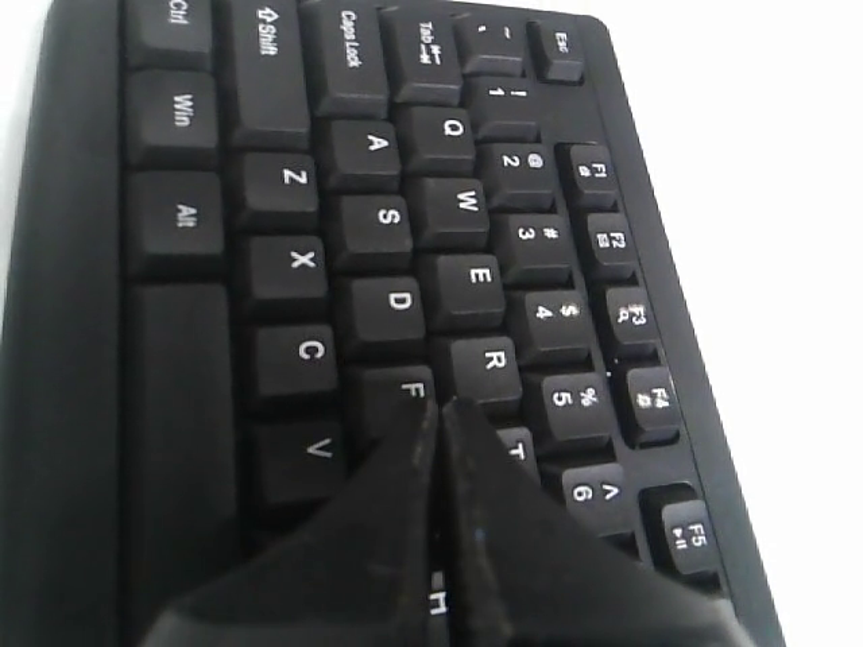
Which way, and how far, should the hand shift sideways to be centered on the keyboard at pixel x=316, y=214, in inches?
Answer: left by 1
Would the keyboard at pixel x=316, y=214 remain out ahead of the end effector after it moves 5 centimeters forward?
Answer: no
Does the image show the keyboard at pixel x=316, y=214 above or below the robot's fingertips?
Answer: above
